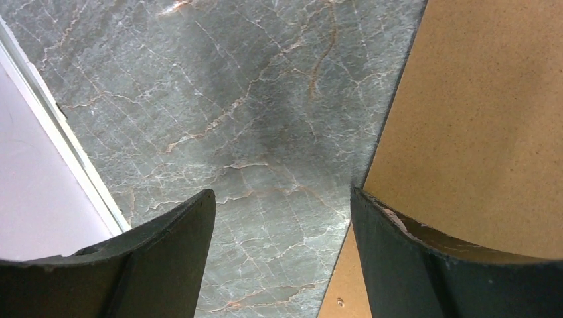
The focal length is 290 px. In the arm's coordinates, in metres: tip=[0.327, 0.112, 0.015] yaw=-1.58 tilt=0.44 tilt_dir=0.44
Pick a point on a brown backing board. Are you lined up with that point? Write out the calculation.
Brown backing board: at (466, 171)
Spot straight below the gripper: (285, 187)
Gap right in the picture ≈ 0.085 m
Gap up in the picture ≈ 0.020 m
Picture right, in the arm's axes = (cos(yaw), sin(yaw)) = (cos(-1.58), sin(-1.58)) = (-0.009, -1.000)
Picture up, in the arm's axes = (-sin(yaw), cos(yaw)) = (1.000, -0.009)
Move = gap right × picture right + gap up × picture up = 0.085 × (-0.009, -1.000) + 0.020 × (1.000, -0.009) = (0.019, -0.085) m
Target = tip + move = (0.327, 0.112) + (0.019, -0.085) = (0.346, 0.027) m
Length of the move = √(0.019² + (-0.085)²) = 0.087 m
Lined up (within 0.02 m)? 0.087 ≥ 0.02, so no
